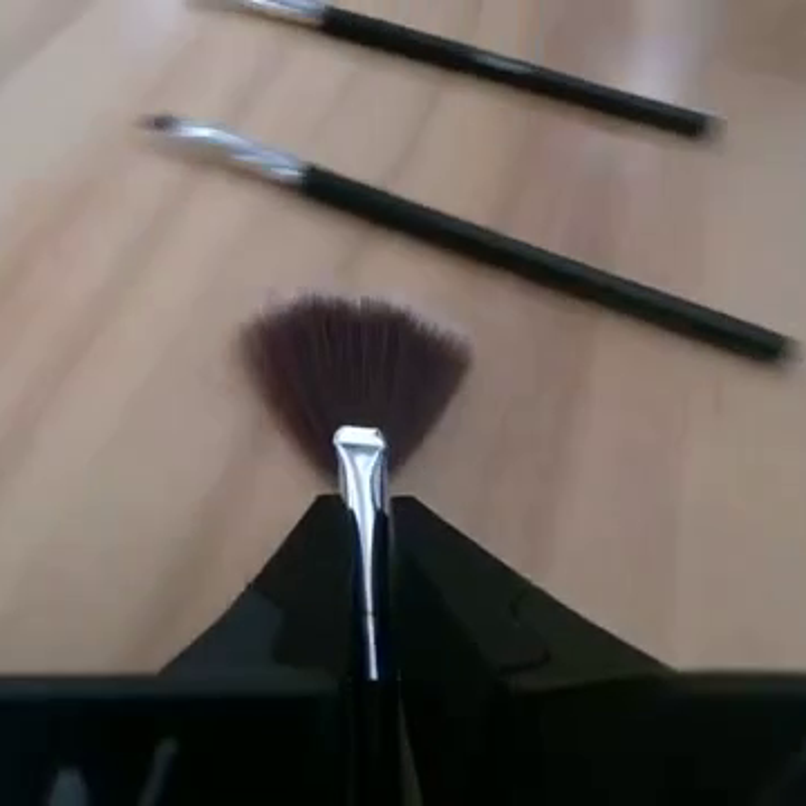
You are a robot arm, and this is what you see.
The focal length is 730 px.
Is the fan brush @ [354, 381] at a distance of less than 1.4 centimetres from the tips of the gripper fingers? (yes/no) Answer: no
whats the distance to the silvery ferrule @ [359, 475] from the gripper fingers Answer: 0.9 centimetres
